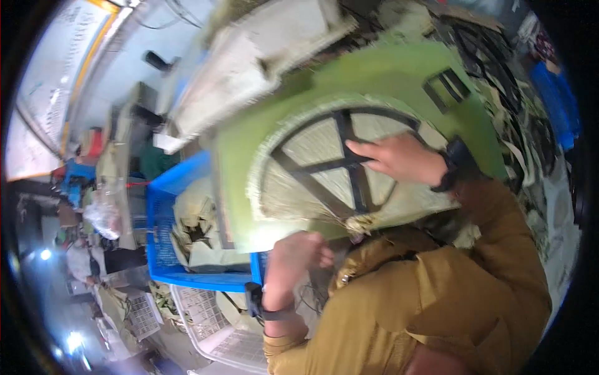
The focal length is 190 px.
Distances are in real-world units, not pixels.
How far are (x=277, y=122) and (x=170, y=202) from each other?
3.433 feet

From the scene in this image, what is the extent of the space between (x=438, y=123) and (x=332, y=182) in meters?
0.27

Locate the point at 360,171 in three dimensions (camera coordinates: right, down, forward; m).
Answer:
(0.118, -0.020, 0.345)

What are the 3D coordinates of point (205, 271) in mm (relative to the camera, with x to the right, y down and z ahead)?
(-489, 479, 861)

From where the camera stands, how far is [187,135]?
0.40m

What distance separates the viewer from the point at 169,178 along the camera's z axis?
3.279ft

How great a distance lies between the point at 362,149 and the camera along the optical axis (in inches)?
11.93

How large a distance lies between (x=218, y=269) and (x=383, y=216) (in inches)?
33.61

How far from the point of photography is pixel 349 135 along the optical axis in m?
0.36

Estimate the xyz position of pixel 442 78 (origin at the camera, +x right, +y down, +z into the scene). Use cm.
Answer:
(33.3, -23.8, 29.5)

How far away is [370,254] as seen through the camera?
0.37m

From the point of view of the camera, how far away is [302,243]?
272mm

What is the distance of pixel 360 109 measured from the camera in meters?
0.36

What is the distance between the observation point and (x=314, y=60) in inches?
16.76

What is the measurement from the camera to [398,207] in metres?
0.32
